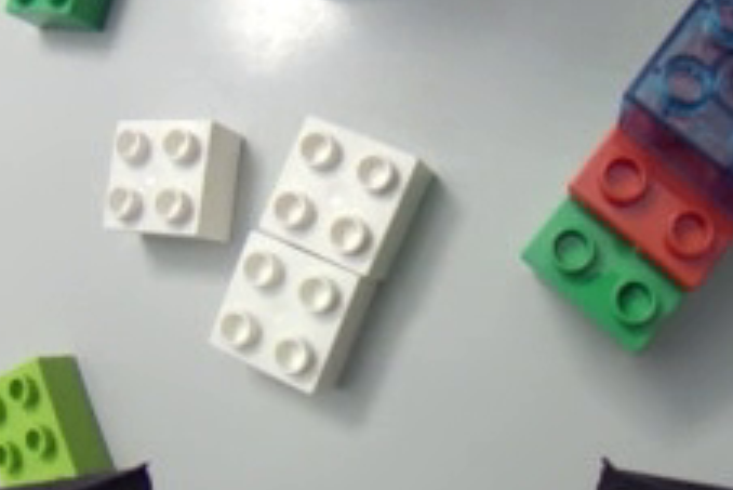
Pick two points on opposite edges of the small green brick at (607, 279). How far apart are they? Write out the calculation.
Real span ≈ 3.0 cm
Endpoints: (543, 224), (659, 323)
Span in pixels = √((659 − 543)² + (323 − 224)²) = 153 px
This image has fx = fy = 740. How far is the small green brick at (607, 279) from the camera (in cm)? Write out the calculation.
Depth = focal length × real span / span in pixels = 740 × 3.0 / 153 = 14.5 cm
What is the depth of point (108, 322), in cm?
21.6
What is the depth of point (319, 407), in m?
0.20
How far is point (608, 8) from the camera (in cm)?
17.8
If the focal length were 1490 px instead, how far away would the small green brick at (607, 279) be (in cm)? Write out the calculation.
Depth = focal length × real span / span in pixels = 1490 × 3.0 / 153 = 29.2 cm
